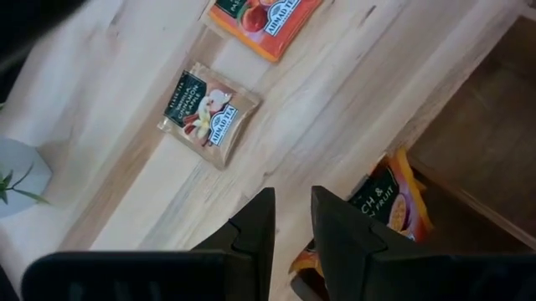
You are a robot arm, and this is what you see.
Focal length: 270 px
The dark green label located at (389, 208) doesn't move. Which way, right or left, does the beige sachet located at (209, 113) need to travel in the image to reach it? Answer: right
Where is the dark green label located at (389, 208) vertically in the frame compared to the beige sachet located at (209, 113), up or down? Answer: down
The beige sachet located at (209, 113) is the target. Does the dark green label located at (389, 208) need to go farther from the camera or closer to it to reach it? Answer with one word. Answer: farther
